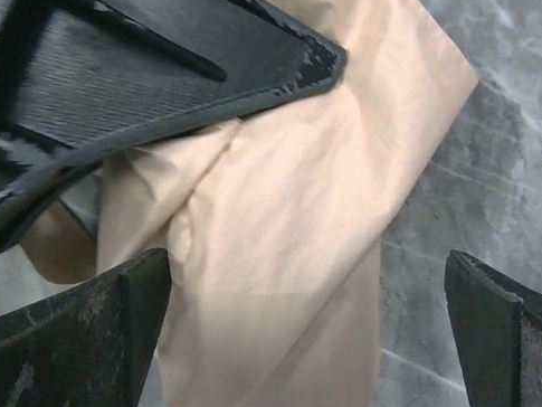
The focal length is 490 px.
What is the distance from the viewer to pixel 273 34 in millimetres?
130

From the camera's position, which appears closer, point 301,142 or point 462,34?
point 301,142

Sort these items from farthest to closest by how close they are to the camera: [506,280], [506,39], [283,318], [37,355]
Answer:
[506,39], [283,318], [506,280], [37,355]

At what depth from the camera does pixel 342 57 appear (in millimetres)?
138

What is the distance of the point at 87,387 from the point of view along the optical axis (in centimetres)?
10.2

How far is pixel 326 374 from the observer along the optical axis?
0.14m

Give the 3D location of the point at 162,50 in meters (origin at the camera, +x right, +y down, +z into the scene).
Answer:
(-0.026, -0.038, 0.123)

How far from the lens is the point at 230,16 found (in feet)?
0.41

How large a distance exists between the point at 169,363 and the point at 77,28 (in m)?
0.09

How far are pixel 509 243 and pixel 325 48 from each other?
9.8 cm

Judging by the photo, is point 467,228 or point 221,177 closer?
point 221,177

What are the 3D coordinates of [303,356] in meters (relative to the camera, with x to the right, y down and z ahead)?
(0.010, 0.045, 0.141)

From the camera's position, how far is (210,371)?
138 millimetres

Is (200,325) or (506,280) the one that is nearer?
(506,280)

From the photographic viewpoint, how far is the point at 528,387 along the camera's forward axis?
3.29 inches

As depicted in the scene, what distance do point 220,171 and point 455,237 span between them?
0.09 meters

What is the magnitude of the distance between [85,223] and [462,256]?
16.6 cm

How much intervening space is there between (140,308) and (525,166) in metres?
0.14

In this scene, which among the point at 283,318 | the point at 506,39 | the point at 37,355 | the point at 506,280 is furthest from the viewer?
the point at 506,39

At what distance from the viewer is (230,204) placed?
5.31 inches

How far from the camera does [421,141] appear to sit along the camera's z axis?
0.13 m

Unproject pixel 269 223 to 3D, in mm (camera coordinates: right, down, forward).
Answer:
(0, 5, 134)

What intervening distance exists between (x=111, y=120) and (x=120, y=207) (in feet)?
0.11
